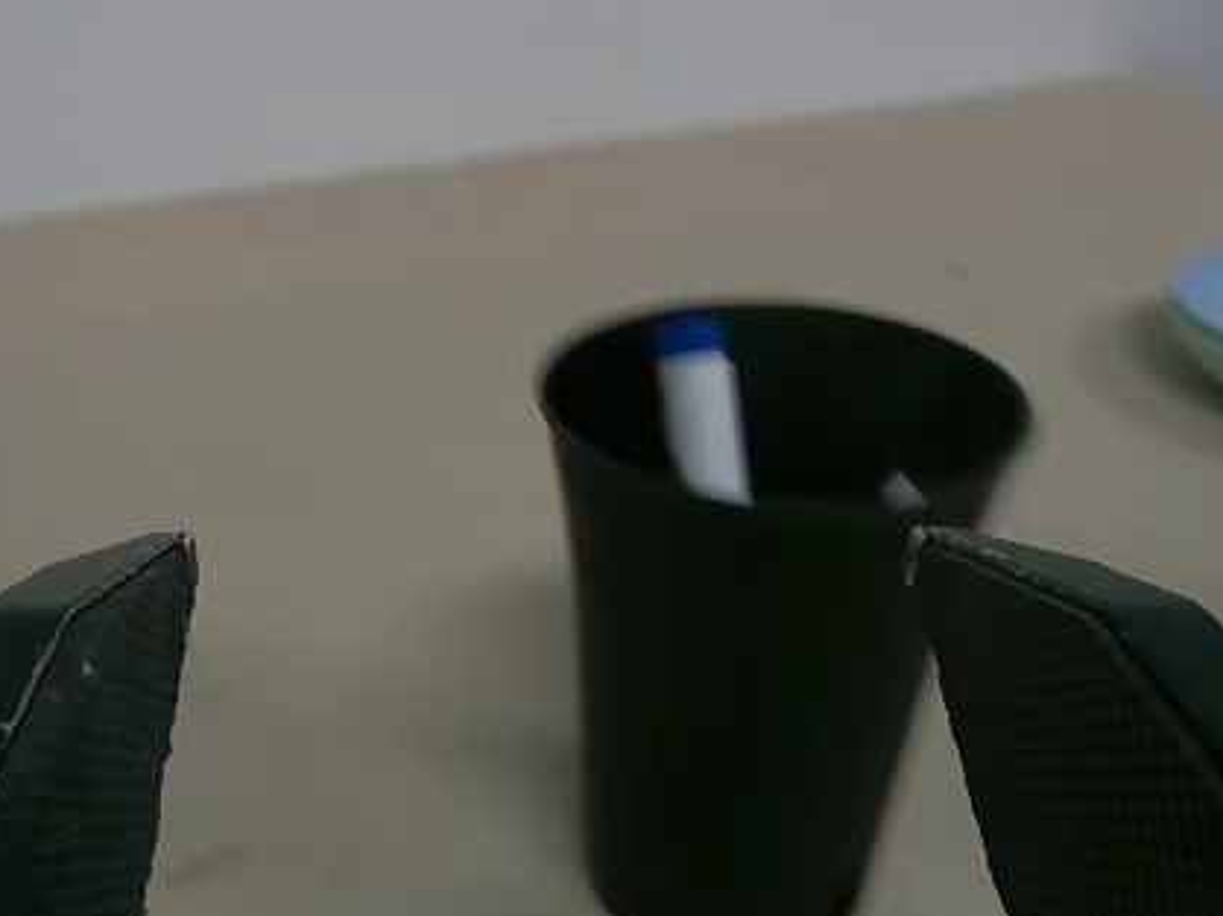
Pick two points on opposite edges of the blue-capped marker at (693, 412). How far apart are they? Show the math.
Physical span ~ 1.5 cm
Edge pixels: (663, 416), (742, 407)
Span in pixels = sqrt((742 - 663)**2 + (416 - 407)**2) = 80 px
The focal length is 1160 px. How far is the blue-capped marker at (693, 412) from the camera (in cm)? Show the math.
Depth = focal length * physical span / span in pixels = 1160 * 1.5 / 80 = 21.8 cm
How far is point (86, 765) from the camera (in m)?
0.07
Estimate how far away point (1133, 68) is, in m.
0.84
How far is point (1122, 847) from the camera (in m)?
0.07
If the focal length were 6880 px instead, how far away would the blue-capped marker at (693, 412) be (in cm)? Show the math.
Depth = focal length * physical span / span in pixels = 6880 * 1.5 / 80 = 129.0 cm
